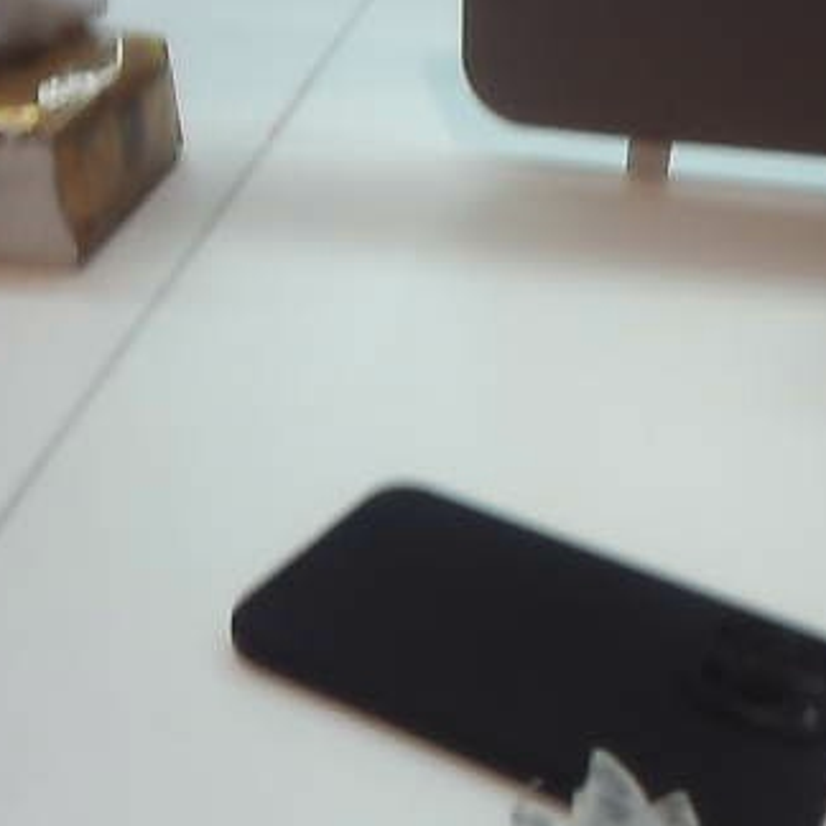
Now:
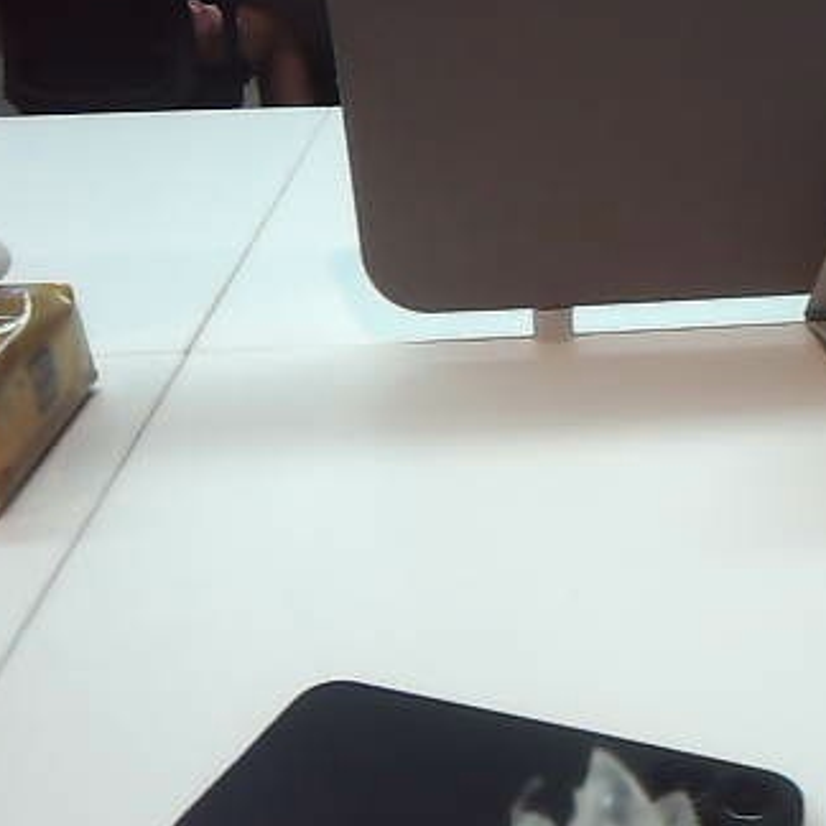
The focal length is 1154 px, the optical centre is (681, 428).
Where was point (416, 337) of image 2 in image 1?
[509, 152]
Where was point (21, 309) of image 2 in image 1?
[115, 56]
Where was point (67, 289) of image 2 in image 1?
[162, 43]
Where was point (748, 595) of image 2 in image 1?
out of view
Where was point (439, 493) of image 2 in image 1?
[521, 314]
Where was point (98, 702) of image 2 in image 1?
[168, 467]
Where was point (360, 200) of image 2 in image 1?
out of view
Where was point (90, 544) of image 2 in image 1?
[167, 310]
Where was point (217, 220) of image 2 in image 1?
[312, 1]
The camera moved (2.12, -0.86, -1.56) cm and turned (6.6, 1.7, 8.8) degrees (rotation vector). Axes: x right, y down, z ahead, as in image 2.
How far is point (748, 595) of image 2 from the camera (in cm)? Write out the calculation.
In image 1: out of view, so can't triangulate
Depth ≈ 43.0 cm
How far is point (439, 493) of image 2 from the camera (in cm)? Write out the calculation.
In image 1: (521, 314)
Lens distortion: small
Without the rotation = (521, 314) rotated by (-6.6, -1.7, -8.8) degrees = (481, 475)
Parallax in x = 481 - 439 = 42 px
Pixels from centre = 481 - 681 = -200 px
Depth = (focal length · move right - pixels from centre · move ahead) / parallax = (1154 · 2.12 - (-200) · (-1.56)) / 42 = (2446.48 - 312) / 42 = 2134.48 / 42 = 50.8 cm
